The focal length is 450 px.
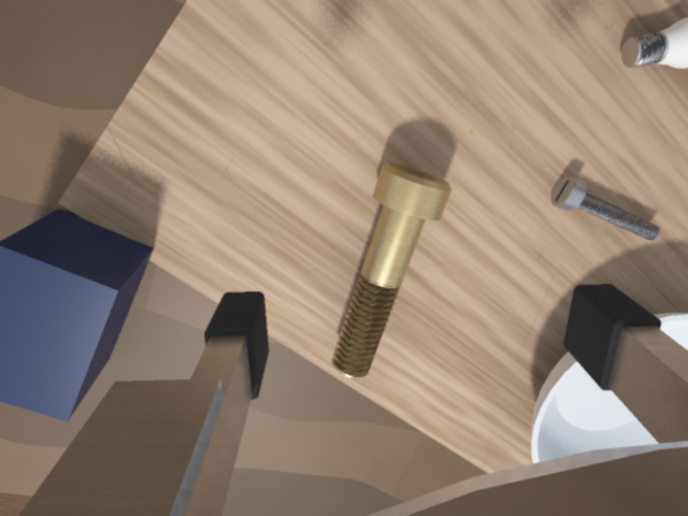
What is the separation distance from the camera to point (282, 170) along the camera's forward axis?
7.93 inches

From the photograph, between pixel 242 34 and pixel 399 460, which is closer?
pixel 242 34

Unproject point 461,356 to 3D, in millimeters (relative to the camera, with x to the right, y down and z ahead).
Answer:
(64, 54, 247)

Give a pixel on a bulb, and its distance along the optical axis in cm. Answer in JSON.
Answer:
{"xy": [658, 47], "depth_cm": 18.2}

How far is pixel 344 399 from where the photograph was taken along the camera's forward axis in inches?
10.02

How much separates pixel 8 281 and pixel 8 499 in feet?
4.36

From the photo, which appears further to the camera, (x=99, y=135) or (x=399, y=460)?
(x=399, y=460)

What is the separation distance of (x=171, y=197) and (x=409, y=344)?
0.455ft

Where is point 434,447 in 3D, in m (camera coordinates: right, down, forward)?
(0.055, 0.114, 0.274)

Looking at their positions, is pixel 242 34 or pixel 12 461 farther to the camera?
pixel 12 461

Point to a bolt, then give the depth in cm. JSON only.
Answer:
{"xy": [387, 260], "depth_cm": 19.5}

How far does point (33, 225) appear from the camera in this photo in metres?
0.18

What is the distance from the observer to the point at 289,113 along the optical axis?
0.19 m

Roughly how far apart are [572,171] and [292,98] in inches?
5.25

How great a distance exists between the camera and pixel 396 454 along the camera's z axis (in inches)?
10.75

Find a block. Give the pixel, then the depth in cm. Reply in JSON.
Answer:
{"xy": [62, 309], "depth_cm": 16.9}

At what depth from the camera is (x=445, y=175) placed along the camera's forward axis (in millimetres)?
209

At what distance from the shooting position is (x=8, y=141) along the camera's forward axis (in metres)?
0.19

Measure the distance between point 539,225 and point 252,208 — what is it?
0.454ft

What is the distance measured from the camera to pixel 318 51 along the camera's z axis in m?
0.18
